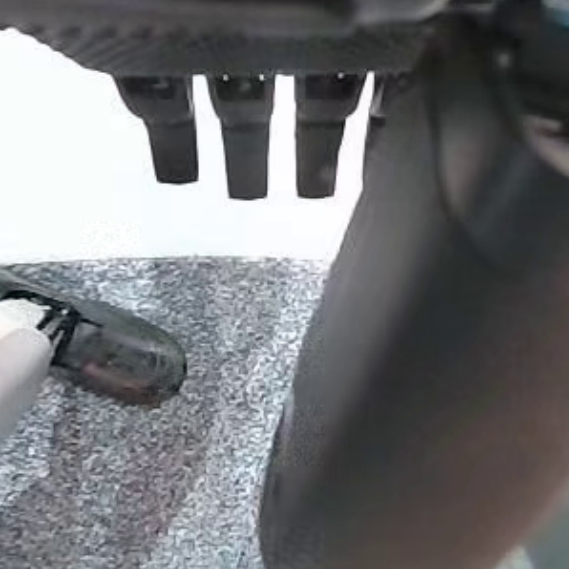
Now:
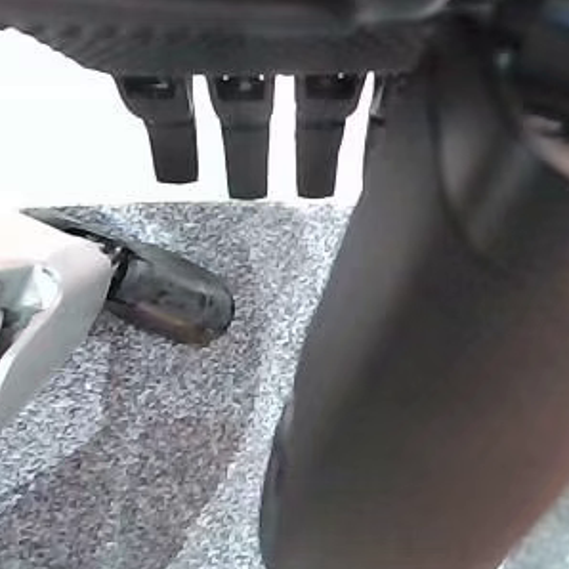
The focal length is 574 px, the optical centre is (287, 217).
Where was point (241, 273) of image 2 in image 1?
[195, 331]
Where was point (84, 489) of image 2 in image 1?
[24, 560]
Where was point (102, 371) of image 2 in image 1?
[46, 435]
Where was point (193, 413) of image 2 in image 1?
[141, 478]
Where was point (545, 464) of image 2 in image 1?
on the gripper
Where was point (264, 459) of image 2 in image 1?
[215, 524]
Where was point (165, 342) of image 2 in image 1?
[114, 404]
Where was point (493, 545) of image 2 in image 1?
on the gripper
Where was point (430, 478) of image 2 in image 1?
on the gripper
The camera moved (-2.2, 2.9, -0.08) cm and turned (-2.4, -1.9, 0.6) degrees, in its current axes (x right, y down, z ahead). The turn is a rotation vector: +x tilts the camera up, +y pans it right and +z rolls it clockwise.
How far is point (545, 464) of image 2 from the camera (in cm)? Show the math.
In image 1: it moves with the camera, so can't triangulate
Depth ≈ 6.2 cm
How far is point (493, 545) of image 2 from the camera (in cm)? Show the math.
In image 1: it moves with the camera, so can't triangulate
Depth ≈ 7.1 cm
